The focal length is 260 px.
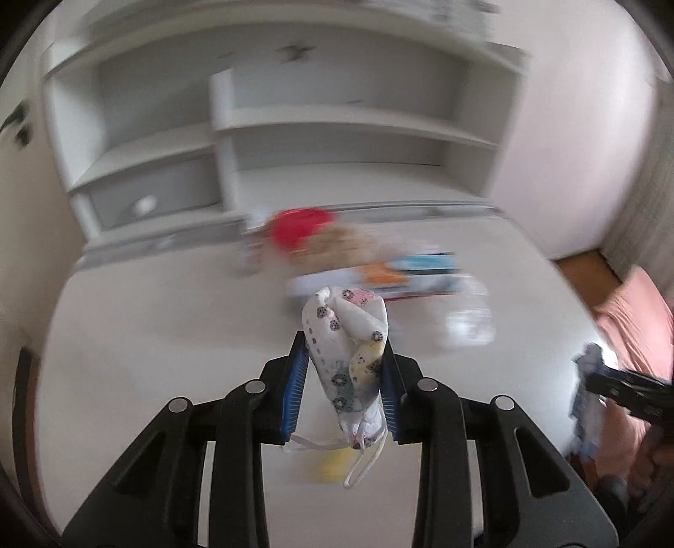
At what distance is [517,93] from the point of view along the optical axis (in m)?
0.298

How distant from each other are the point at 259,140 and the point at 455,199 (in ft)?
1.253

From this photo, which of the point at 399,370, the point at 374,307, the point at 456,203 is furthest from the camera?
the point at 456,203

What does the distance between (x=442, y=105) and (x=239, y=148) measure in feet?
1.417

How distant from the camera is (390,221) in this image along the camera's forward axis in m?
0.364

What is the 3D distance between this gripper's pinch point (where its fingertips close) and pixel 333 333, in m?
0.029

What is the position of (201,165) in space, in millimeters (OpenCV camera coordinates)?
(-184, -146, 291)

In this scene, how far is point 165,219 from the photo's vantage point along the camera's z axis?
321 millimetres

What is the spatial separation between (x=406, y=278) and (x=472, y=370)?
0.369 feet

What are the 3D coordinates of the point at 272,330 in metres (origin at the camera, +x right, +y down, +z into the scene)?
(-0.060, 0.051, 0.226)

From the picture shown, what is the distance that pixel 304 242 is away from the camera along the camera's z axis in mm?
254

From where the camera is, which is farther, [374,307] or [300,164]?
[300,164]

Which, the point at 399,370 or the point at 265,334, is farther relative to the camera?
the point at 265,334

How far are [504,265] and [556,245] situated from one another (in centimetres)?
147.5

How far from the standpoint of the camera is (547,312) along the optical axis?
26.9cm

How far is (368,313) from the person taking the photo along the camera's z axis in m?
0.108

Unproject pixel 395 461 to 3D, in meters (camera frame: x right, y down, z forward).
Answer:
(0.043, 0.142, 0.155)

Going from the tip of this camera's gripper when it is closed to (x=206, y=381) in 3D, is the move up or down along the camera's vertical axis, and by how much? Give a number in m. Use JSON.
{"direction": "down", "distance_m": 0.055}

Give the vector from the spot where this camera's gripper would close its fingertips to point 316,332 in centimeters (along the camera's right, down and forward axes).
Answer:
(-0.8, -1.1, -2.7)

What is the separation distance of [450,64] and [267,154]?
42.9cm

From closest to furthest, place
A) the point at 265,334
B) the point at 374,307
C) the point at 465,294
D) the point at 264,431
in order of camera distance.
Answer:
the point at 264,431, the point at 374,307, the point at 265,334, the point at 465,294

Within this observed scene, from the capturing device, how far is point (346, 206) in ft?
1.234

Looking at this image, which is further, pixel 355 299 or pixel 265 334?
pixel 265 334

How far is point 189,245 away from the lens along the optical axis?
29.1 centimetres

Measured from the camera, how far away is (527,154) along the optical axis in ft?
2.094

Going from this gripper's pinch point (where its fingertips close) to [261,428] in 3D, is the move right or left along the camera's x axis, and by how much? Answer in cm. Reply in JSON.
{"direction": "left", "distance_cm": 2.2}

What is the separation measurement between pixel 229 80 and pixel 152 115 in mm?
149
